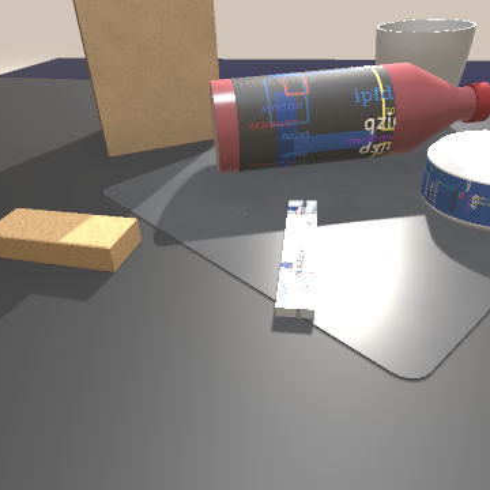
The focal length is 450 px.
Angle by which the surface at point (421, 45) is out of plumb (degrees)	2
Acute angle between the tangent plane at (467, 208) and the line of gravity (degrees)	0
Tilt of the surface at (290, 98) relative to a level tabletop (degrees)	46
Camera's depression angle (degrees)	32
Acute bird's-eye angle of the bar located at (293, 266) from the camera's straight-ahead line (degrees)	10
